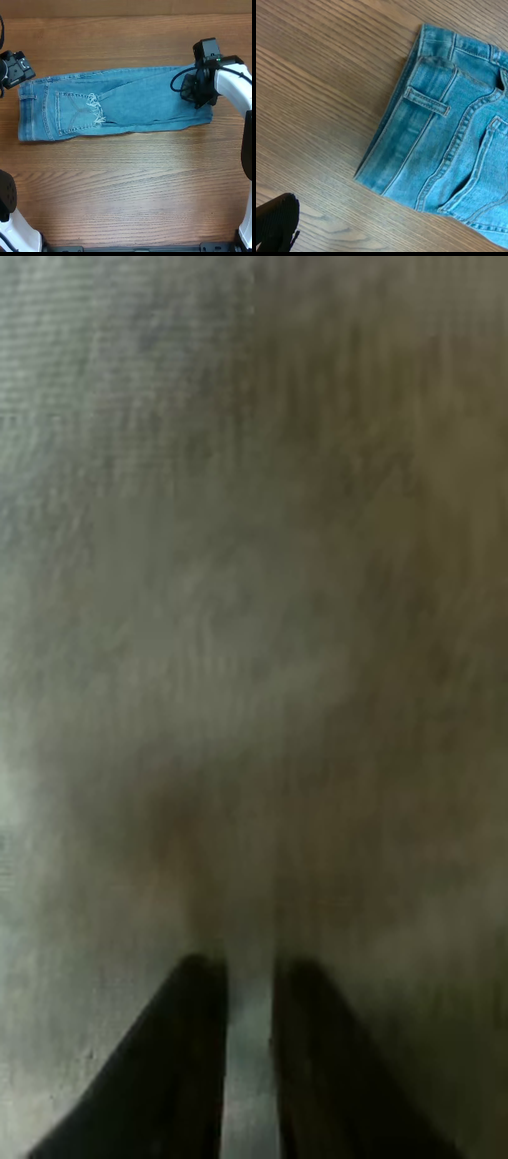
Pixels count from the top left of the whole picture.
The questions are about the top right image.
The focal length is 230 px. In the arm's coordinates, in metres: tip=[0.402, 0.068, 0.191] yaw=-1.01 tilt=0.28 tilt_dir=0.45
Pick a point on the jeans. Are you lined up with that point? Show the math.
Jeans: at (476, 126)
Going straight down, the gripper lands at: (402, 125)
Error right in the picture ≈ 0.094 m
Error up in the picture ≈ 0.000 m
Picture right, in the arm's axes = (cos(yaw), sin(yaw)) = (cos(-1.01), sin(-1.01)) = (0.532, -0.847)
Picture up, in the arm's axes = (-sin(yaw), cos(yaw)) = (0.847, 0.532)
Move = error right · picture right + error up · picture up = 0.094 · (0.532, -0.847) + 0.000 · (0.847, 0.532) = (0.050, -0.080) m
Goal = tip + move = (0.402, 0.068) + (0.050, -0.080) = (0.452, -0.012) m
Distance to move = √(0.050² + (-0.080)²) = 0.094 m
Lined up (within 0.02 m)? 0.094 ≥ 0.02, so no
